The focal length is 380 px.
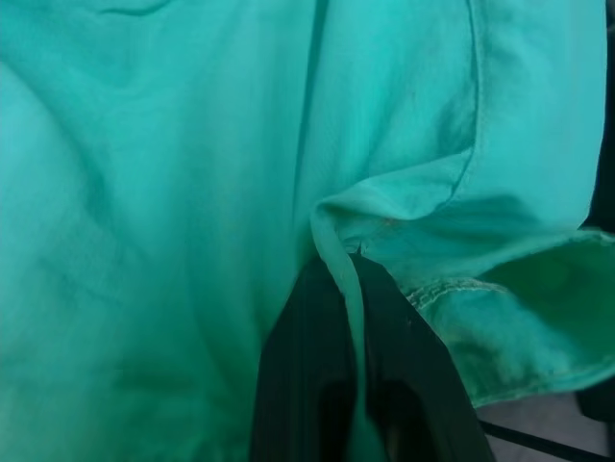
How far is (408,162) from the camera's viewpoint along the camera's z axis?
8.9 centimetres

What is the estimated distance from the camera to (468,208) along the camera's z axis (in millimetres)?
88

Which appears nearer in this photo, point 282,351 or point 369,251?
point 282,351

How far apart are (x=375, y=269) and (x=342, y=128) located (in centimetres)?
3.5

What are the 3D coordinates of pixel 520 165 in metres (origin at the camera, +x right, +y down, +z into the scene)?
(0.049, -0.016, 0.088)

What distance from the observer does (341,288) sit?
7.2 cm

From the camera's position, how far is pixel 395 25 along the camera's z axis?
0.09 metres

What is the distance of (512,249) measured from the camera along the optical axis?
9.0cm

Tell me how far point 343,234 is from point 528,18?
0.06m

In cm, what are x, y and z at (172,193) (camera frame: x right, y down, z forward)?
(-3.1, -0.9, 8.6)

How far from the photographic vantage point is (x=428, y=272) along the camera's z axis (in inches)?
3.62

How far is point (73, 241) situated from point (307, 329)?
5.3 cm

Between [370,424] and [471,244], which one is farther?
[471,244]

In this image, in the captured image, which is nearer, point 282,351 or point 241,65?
point 282,351

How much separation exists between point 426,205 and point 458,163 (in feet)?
0.04

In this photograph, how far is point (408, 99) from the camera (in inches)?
3.52

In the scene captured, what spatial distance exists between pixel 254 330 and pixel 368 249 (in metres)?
0.03

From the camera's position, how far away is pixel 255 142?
0.294 feet

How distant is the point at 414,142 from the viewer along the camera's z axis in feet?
0.29

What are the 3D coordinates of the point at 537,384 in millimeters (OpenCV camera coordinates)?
(47, 31, 76)

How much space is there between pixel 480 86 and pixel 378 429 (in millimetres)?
76
